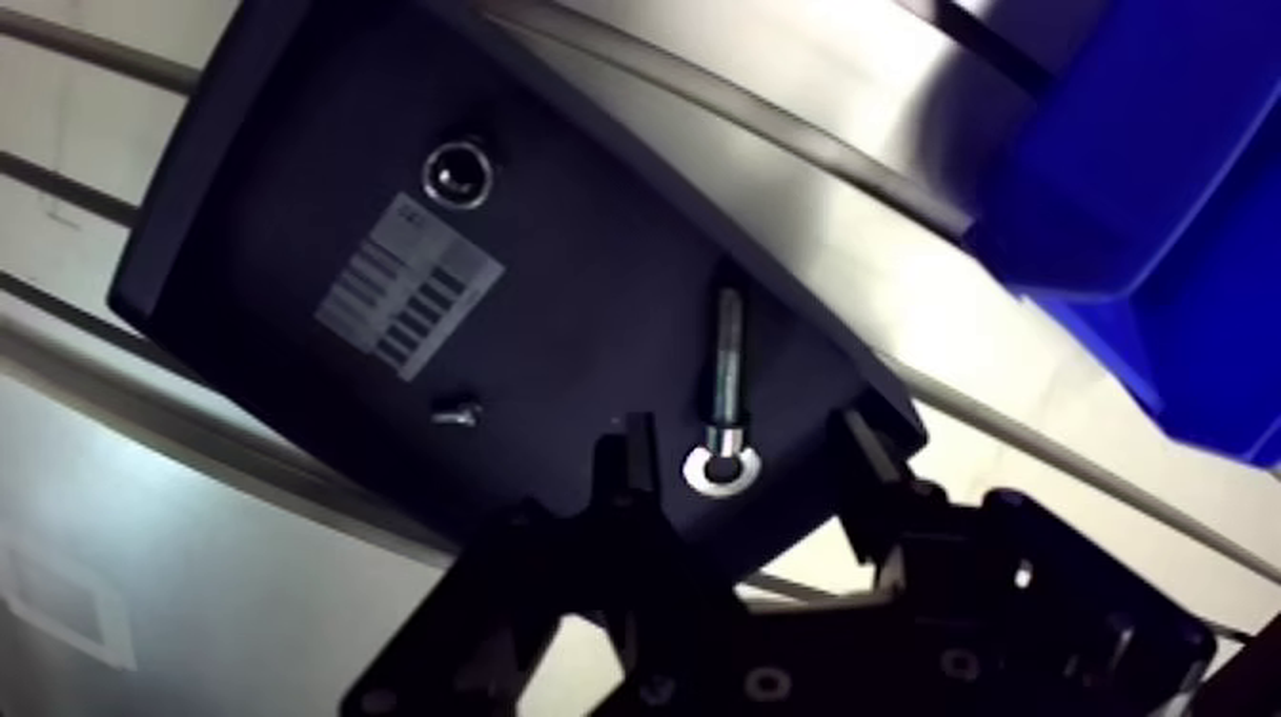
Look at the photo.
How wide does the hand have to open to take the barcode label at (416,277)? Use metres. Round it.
0.04 metres

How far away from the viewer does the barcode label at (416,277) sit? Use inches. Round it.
8 inches

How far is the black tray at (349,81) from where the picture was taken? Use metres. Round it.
0.17 metres

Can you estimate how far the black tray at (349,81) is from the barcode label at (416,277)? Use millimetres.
58 millimetres

